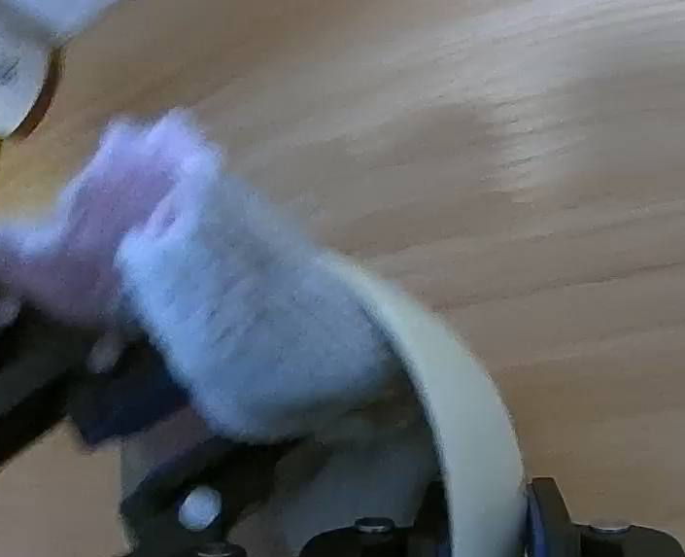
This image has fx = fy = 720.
(1) Give me the depth of point [159, 1].
A. 29.1 cm
B. 86.5 cm
C. 60.1 cm
D. 41.8 cm
Solution: D
(2) Which would the camera see as farther away: point [295, 79] or point [101, 56]?
A. point [101, 56]
B. point [295, 79]
Solution: A
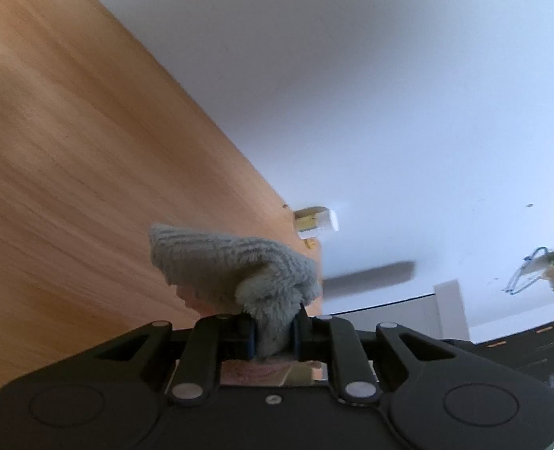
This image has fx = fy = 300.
(3) Give me the depth of point [264, 39].
A. 22.4 cm
B. 42.1 cm
Solution: A
(4) Which would the camera see as farther away: point [220, 190] or point [74, 278]?
A. point [74, 278]
B. point [220, 190]
Solution: B
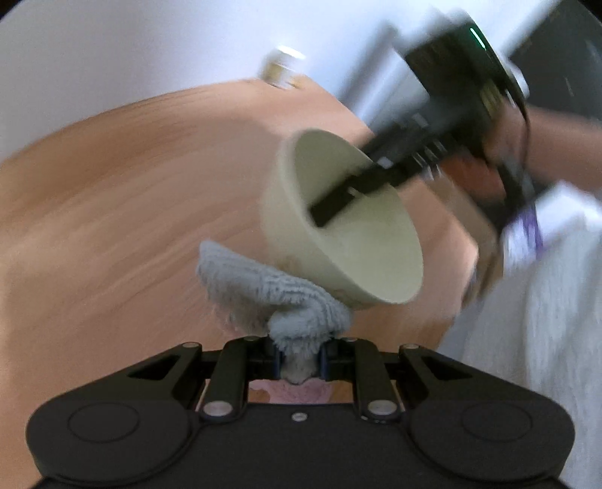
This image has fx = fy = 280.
(5) Give me the depth of point [176, 150].
A. 12.2 cm
B. 25.2 cm
Solution: B
(6) Which would the camera see as farther away: point [453, 73] or point [292, 325]?
A. point [453, 73]
B. point [292, 325]
Solution: A
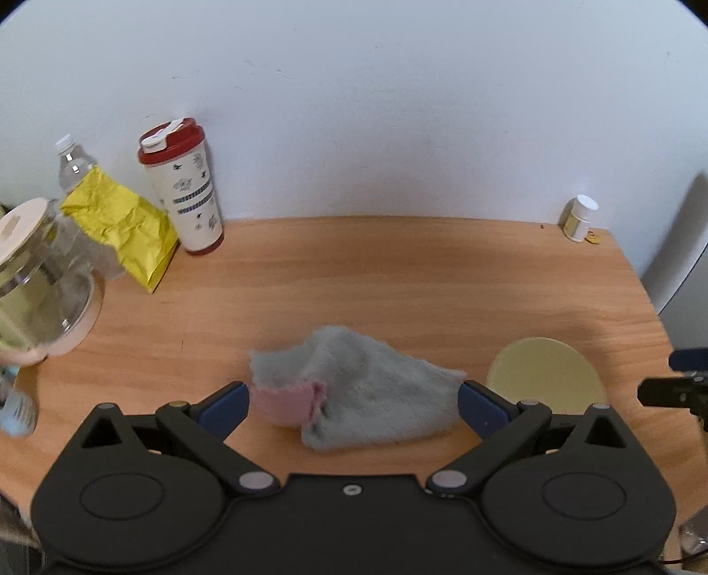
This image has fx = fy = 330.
(7) Give me the depth of point [175, 81].
A. 59.1 cm
B. 29.9 cm
Solution: B
(8) Which would the camera see as farther away: point [557, 267] or point [482, 414]?
A. point [482, 414]
B. point [557, 267]
Solution: B
